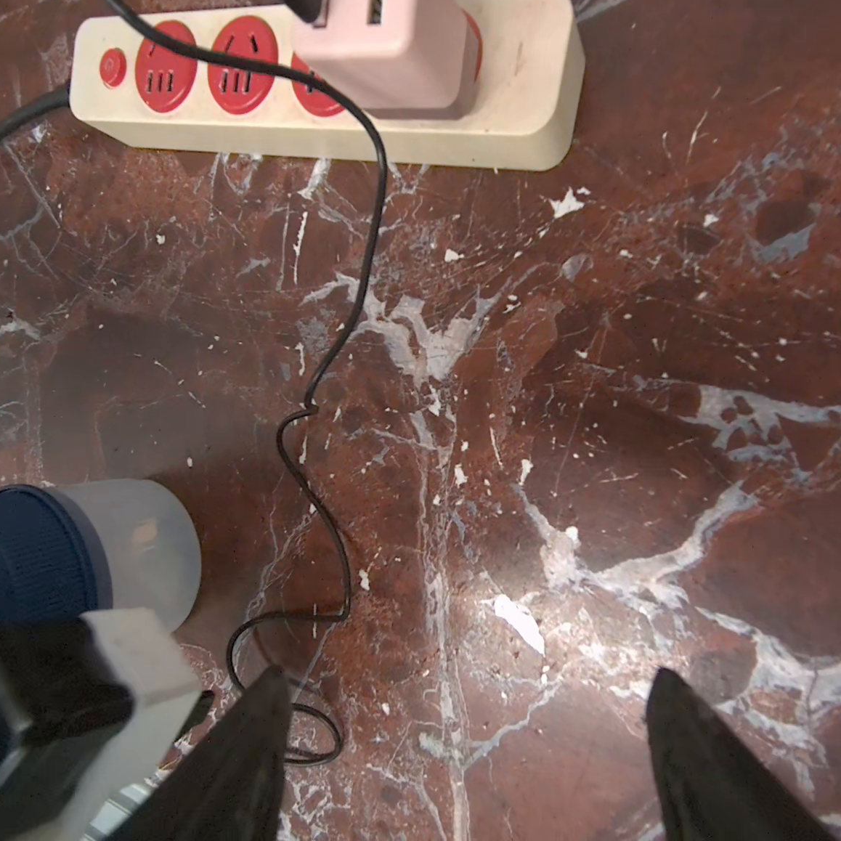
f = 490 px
Vertical misalignment, gripper frame, to the pale USB charging adapter: how much and which way in cm?
up: 11.2

Please state the horizontal and vertical adjustment that aligns the gripper's axis with the power strip. Measure in cm.
right: 1.5, up: 9.2

Tell me the along-axis distance from the gripper's tips to the power strip. Measure in cm. Number only.
13.0

In order to align with the pale USB charging adapter, should the arm translate left or right?
left

What's the distance from my viewpoint to the pale USB charging adapter in cm? Number only.
13.0

